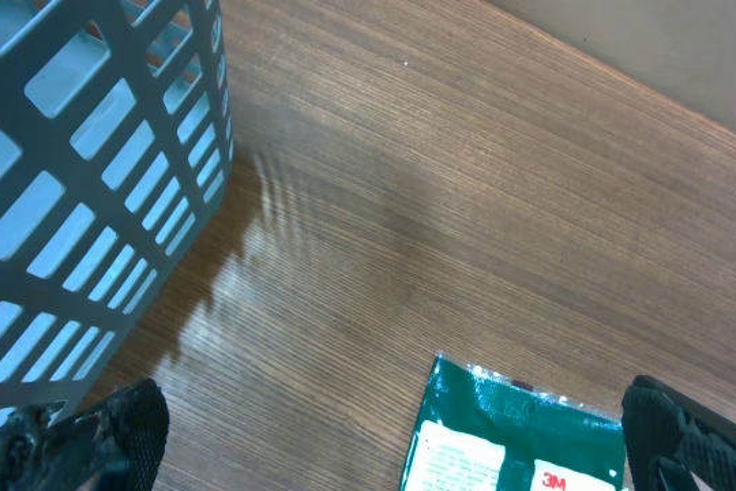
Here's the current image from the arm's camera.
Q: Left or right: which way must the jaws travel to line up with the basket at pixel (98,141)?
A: left
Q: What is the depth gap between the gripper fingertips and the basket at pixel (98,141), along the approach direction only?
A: 7.5 cm
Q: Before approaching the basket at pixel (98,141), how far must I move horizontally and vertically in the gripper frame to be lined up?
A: left: 9.9 cm; up: 3.9 cm
